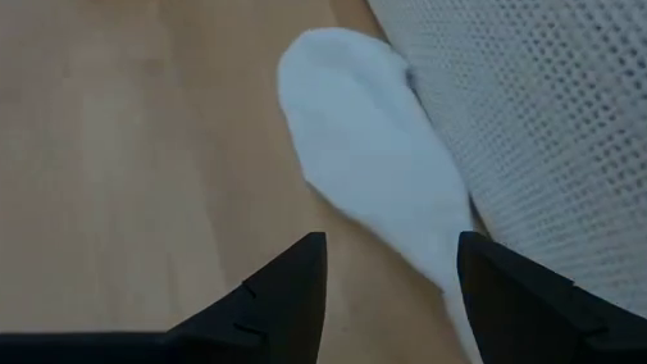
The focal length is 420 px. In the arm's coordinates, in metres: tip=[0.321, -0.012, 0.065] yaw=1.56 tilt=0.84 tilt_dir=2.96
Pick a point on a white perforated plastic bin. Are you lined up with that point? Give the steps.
White perforated plastic bin: pixel (578, 46)
Where the gripper would land if lowered vertically: (349, 297)
Gap right in the picture ≈ 0.051 m
Gap up in the picture ≈ 0.057 m
Picture right, in the arm's axes = (cos(yaw), sin(yaw)) = (cos(1.56), sin(1.56)) = (0.011, 1.000)
Picture up, in the arm's axes = (-sin(yaw), cos(yaw)) = (-1.000, 0.011)
Move = gap right × picture right + gap up × picture up = 0.051 × (0.011, 1.000) + 0.057 × (-1.000, 0.011) = (-0.056, 0.052) m
Goal = tip + move = (0.321, -0.012) + (-0.056, 0.052) = (0.265, 0.040) m
Distance to move = √((-0.056)² + 0.052²) = 0.076 m
Lined up (within 0.02 m)? 0.076 ≥ 0.02, so no
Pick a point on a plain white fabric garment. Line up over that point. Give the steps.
Plain white fabric garment: pixel (379, 168)
Where the gripper would land if lowered vertically: (349, 297)
Gap right in the picture ≈ 0.010 m
Gap up in the picture ≈ 0.053 m
Picture right, in the arm's axes = (cos(yaw), sin(yaw)) = (cos(1.56), sin(1.56)) = (0.011, 1.000)
Picture up, in the arm's axes = (-sin(yaw), cos(yaw)) = (-1.000, 0.011)
Move = gap right × picture right + gap up × picture up = 0.010 × (0.011, 1.000) + 0.053 × (-1.000, 0.011) = (-0.053, 0.011) m
Goal = tip + move = (0.321, -0.012) + (-0.053, 0.011) = (0.268, -0.001) m
Distance to move = √((-0.053)² + 0.011²) = 0.054 m
Lined up already (within 0.02 m)? 0.054 ≥ 0.02, so no
